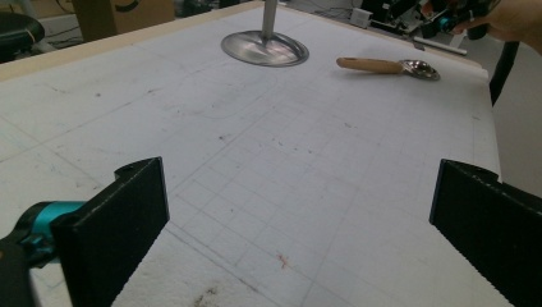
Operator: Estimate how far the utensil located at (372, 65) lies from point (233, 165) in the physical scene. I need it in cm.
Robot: roughly 30.1 cm
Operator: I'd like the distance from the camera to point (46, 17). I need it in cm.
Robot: roughly 201.6 cm
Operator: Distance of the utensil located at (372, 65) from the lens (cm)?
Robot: roughly 42.8 cm
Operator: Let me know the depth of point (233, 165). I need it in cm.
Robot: roughly 24.8 cm
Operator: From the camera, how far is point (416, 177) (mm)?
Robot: roughly 268 mm
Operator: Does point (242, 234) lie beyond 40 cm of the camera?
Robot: nope
